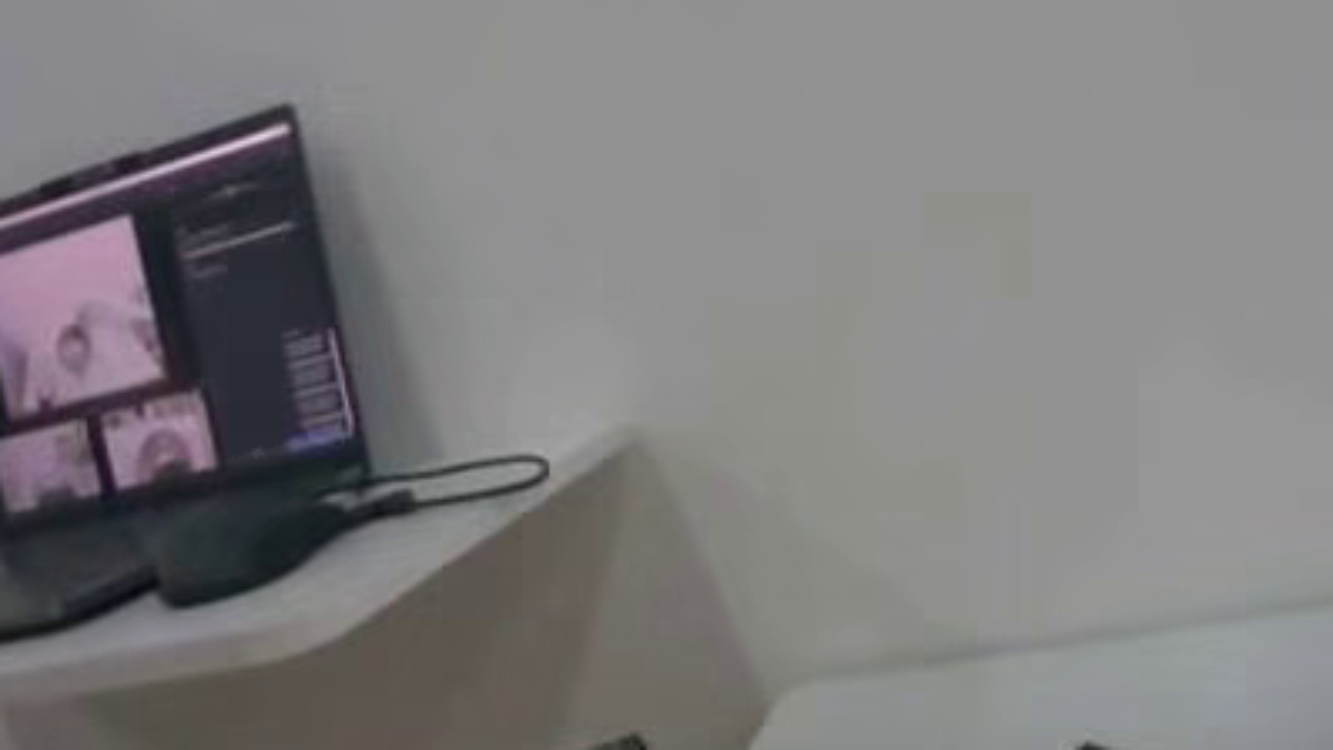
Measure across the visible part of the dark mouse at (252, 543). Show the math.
True size ≈ 9.6 cm
Edge pixels: (159, 571), (348, 515)
Apparent size = √((348 - 159)² + (571 - 515)²) = 197 px
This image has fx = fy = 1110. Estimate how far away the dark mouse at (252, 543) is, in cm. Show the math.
Distance = focal length · true size / apparent size = 1110 · 9.6 / 197 = 54.1 cm
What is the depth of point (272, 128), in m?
0.745
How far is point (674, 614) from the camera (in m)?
0.783
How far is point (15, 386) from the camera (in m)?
0.836
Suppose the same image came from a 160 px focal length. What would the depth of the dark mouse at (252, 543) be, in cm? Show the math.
Distance = focal length · true size / apparent size = 160 · 9.6 / 197 = 7.8 cm
